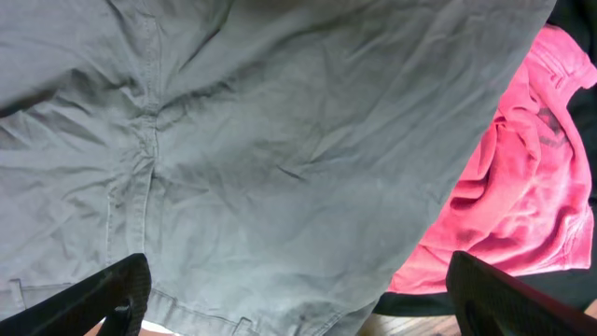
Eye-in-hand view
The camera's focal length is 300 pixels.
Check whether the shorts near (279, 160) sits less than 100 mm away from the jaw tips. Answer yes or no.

No

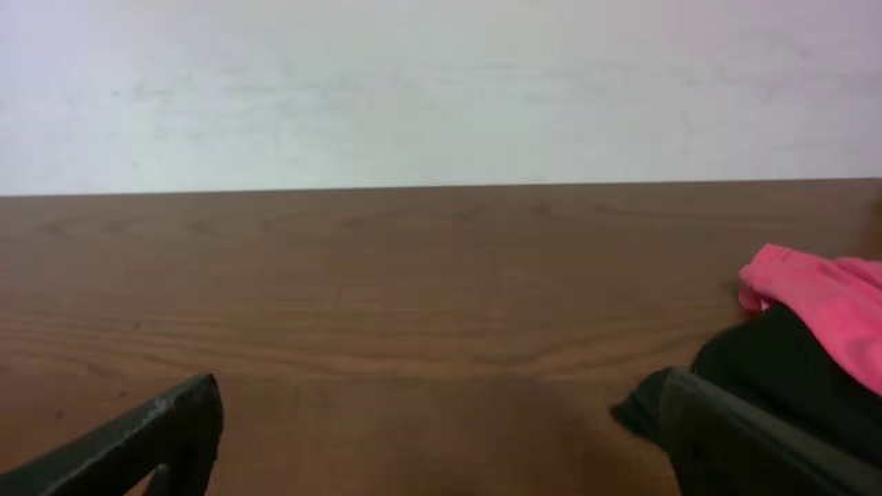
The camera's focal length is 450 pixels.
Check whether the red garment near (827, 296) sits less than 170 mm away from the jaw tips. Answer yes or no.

No

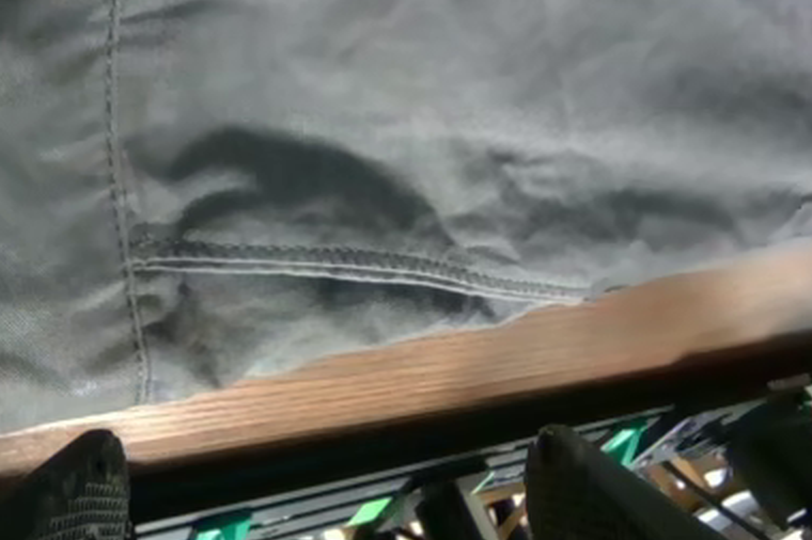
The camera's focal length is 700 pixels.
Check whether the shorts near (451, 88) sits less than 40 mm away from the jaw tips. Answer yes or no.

No

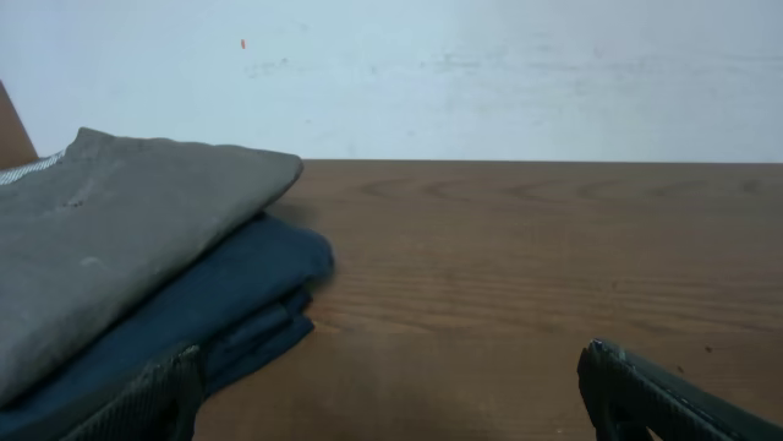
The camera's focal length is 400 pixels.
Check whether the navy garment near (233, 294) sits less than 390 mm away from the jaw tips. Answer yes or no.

Yes

